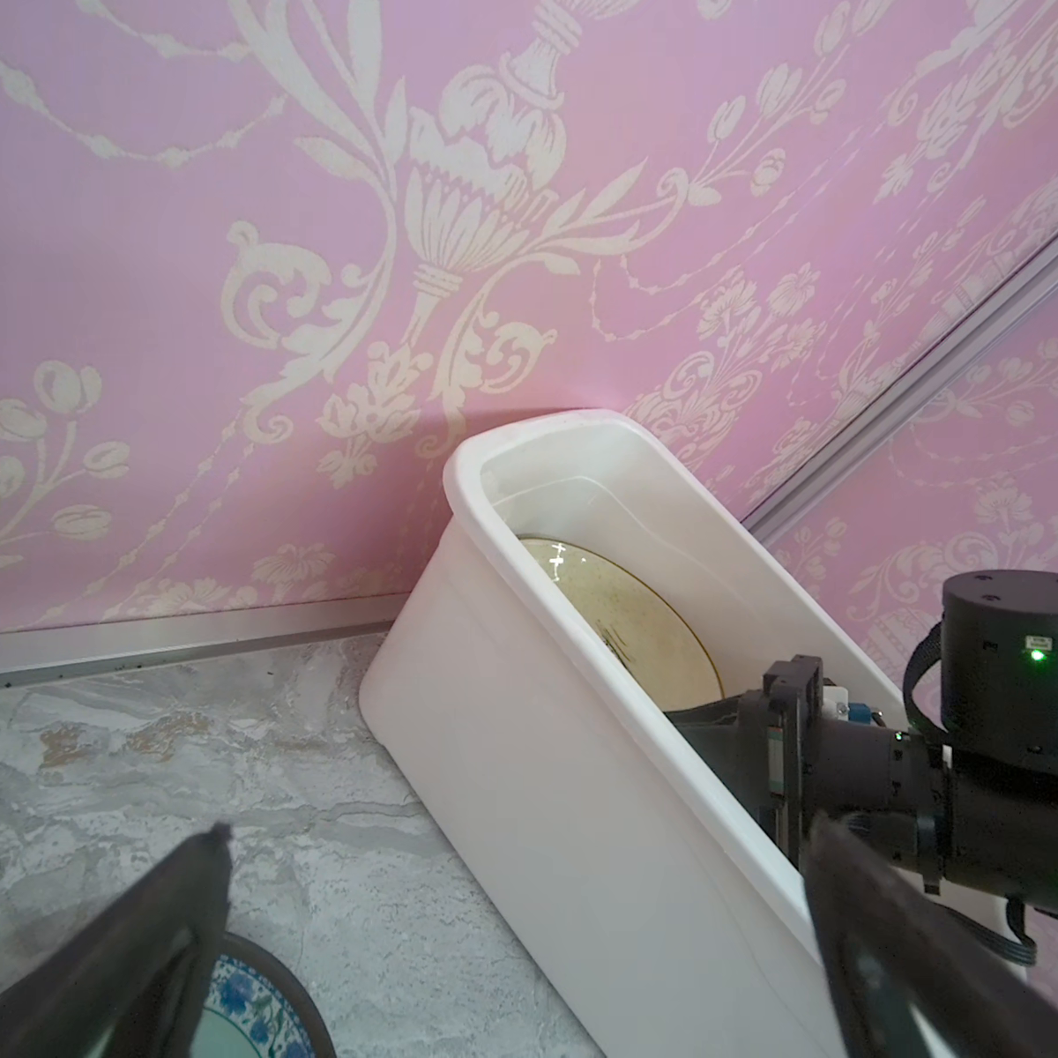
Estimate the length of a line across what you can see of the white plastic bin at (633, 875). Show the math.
Actual size ≈ 27.4 cm
Edge pixels: (478, 879), (827, 617)
Size in the image = √((827 - 478)² + (879 - 617)²) = 436 px
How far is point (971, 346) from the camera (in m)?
0.620
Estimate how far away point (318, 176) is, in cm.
22.1
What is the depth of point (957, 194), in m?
0.441
